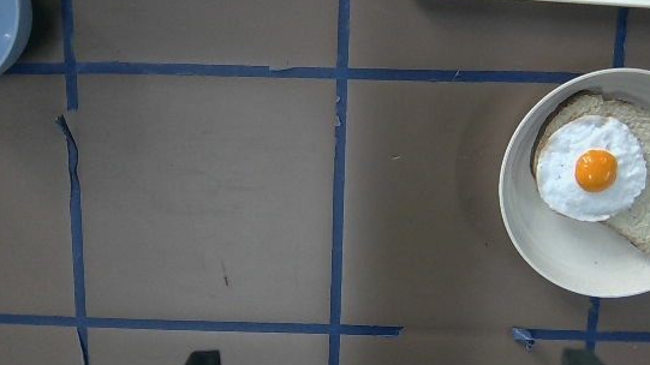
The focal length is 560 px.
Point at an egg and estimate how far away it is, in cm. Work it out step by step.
Location: (592, 167)
Edges: (541, 194), (641, 144)
Size in pixels = sqrt((641 - 541)^2 + (194 - 144)^2) = 112 px
Real size: about 9.3 cm
Distance from the camera = focal length * real size / size in pixels = 560 * 9.3 / 112 = 46.5 cm
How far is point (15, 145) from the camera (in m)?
0.504
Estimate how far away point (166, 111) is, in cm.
49.8
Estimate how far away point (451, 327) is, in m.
0.524
